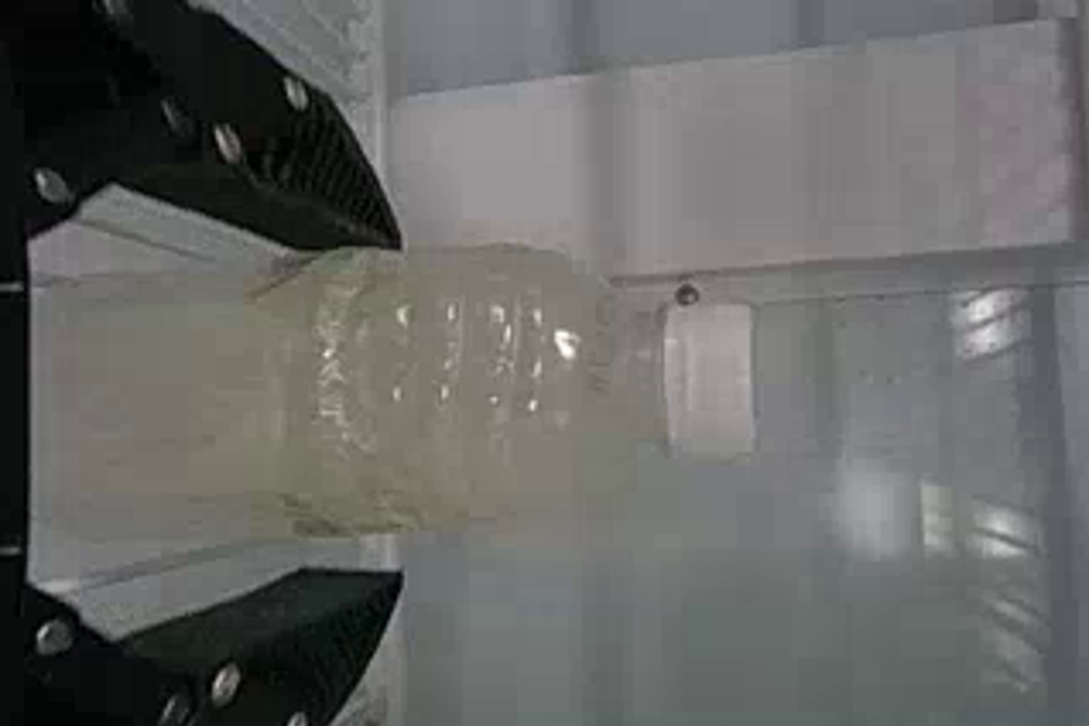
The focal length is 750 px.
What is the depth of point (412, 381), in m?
0.15
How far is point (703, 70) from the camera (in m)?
0.29
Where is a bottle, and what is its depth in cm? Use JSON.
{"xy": [416, 388], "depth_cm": 14.9}
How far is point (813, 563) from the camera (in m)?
0.30
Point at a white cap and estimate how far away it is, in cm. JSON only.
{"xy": [707, 330], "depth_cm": 14.3}
